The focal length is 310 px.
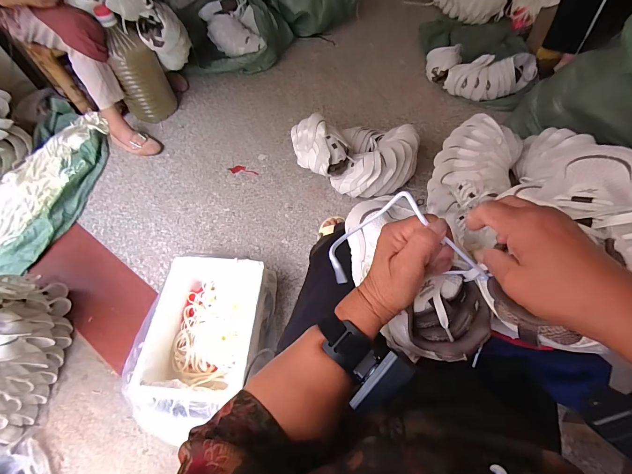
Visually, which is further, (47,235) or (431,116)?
(431,116)

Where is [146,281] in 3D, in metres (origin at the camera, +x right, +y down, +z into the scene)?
(-0.541, 0.143, 0.993)

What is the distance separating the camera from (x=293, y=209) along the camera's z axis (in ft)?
3.66

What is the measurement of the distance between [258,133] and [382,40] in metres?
0.96

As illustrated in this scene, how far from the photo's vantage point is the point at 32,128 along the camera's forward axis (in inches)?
47.92

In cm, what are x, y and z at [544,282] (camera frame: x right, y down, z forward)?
(15.3, 3.1, 20.6)

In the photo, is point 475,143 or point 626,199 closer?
point 626,199

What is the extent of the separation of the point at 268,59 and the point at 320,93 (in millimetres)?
304

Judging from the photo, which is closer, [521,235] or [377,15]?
[521,235]

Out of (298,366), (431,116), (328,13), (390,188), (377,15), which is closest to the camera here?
(298,366)

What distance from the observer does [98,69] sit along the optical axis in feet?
3.53

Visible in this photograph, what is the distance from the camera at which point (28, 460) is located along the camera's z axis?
804mm

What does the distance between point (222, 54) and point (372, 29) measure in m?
0.86

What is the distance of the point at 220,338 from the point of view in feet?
2.73

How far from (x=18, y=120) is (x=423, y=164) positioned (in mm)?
1624

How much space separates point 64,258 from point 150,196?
337 mm

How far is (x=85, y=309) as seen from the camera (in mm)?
959

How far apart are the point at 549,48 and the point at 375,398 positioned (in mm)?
1784

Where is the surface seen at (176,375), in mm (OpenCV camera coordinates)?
(-367, 366, 821)

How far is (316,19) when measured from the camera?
5.273 ft

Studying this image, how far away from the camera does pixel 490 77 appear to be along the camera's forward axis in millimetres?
1291

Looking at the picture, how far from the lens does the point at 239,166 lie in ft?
4.02

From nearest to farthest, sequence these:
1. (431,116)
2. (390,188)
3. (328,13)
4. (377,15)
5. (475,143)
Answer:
1. (475,143)
2. (390,188)
3. (431,116)
4. (328,13)
5. (377,15)
